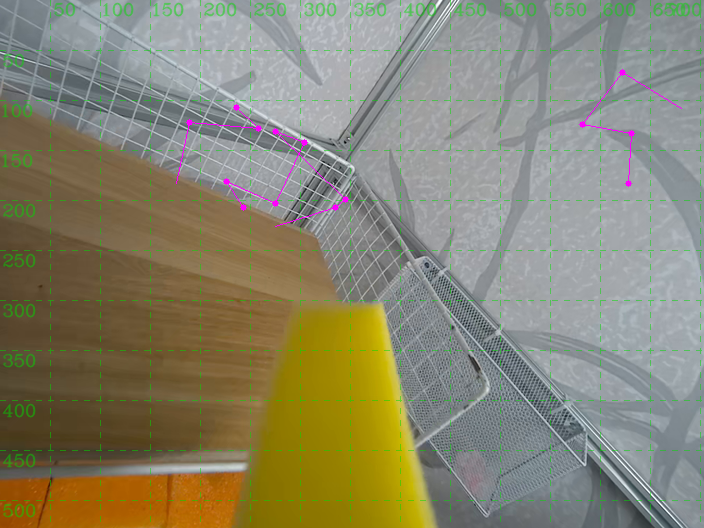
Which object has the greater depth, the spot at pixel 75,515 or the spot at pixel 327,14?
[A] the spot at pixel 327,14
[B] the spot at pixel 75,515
A
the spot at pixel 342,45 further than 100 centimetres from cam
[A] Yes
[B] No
B
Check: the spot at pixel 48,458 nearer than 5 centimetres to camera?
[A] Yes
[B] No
B
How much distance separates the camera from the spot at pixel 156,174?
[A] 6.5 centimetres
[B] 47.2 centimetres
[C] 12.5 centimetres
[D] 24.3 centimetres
D
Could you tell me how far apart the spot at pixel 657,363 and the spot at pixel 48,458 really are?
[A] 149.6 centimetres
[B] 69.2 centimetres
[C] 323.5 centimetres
B
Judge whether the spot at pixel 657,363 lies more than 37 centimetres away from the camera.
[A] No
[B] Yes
B
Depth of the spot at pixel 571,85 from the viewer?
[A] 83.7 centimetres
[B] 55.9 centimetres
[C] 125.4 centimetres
B
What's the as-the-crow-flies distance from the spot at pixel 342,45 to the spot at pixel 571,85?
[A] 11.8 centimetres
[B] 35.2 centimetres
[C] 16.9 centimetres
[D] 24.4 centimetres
B
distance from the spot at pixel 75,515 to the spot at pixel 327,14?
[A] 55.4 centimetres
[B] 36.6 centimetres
A
